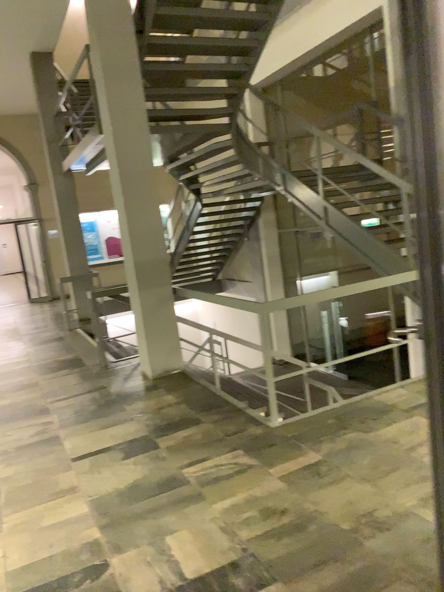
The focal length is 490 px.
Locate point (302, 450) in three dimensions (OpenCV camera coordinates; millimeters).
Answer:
(518, 1021, 3105)

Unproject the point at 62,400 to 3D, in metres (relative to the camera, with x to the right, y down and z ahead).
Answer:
(-1.51, 1.05, 4.68)

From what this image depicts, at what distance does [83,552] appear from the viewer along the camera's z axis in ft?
7.76

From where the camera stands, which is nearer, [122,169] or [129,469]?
[129,469]

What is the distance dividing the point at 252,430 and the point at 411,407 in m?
1.15

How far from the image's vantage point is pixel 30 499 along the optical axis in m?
2.93

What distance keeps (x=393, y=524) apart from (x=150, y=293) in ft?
10.6

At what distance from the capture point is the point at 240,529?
7.79 ft

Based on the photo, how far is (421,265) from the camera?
2.91 ft

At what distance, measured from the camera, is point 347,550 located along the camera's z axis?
2.14 metres

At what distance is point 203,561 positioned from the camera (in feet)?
7.13

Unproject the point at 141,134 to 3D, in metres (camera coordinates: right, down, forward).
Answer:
(-0.77, -1.50, 4.74)

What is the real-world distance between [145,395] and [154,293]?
40.6 inches

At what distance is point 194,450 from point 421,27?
9.22 feet

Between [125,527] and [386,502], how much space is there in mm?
1327

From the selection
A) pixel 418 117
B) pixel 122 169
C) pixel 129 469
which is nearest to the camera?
pixel 418 117

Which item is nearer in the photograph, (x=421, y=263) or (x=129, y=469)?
(x=421, y=263)

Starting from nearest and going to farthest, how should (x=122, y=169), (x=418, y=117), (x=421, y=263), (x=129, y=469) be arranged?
(x=421, y=263)
(x=418, y=117)
(x=129, y=469)
(x=122, y=169)

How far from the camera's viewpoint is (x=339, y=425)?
3.40 meters

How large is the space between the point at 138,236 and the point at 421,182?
4.03 meters

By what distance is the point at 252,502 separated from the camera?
2600 mm

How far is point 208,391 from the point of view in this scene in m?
4.51
